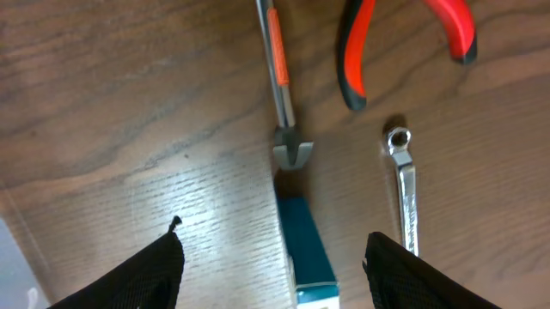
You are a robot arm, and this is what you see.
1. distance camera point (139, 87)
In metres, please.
0.160 m.
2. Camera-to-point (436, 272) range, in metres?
0.068 m.
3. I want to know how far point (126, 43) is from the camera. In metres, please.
0.151 m.
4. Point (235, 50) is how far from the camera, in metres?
0.158 m.
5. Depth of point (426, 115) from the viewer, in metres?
0.183 m.
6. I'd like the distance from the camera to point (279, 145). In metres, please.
0.146 m.
